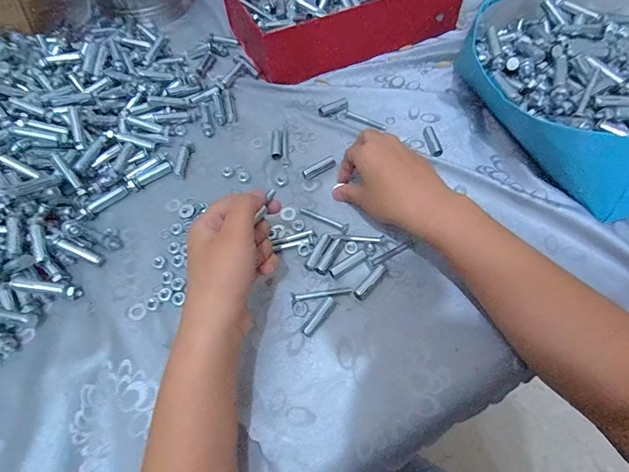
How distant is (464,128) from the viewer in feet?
1.402

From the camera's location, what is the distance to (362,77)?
19.22 inches

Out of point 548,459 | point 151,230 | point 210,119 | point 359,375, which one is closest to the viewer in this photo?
point 359,375

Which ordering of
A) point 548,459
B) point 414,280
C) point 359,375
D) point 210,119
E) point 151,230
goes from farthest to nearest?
point 548,459 → point 210,119 → point 151,230 → point 414,280 → point 359,375

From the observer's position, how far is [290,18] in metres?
0.467

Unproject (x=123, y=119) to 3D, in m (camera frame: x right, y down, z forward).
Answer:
(-0.231, -0.141, 0.432)

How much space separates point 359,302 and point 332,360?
0.057m

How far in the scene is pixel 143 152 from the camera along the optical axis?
0.420 m

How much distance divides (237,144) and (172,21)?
316 mm

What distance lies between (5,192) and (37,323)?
13.0 centimetres

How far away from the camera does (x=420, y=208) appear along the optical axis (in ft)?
0.951

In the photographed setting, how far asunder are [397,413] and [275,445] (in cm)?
9.7

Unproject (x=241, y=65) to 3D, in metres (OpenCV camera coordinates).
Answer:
(-0.103, -0.239, 0.500)

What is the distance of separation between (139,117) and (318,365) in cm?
36.1

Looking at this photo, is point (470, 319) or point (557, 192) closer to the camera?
point (470, 319)

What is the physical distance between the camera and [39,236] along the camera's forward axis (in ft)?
1.125

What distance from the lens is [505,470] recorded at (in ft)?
2.882

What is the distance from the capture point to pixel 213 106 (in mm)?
461

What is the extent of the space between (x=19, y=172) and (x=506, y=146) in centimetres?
53.2

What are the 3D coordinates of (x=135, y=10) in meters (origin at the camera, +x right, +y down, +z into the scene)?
(-0.278, -0.350, 0.554)

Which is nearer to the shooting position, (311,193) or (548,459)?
(311,193)

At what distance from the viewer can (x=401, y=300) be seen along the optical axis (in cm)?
32.6

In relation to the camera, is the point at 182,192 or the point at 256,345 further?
the point at 182,192
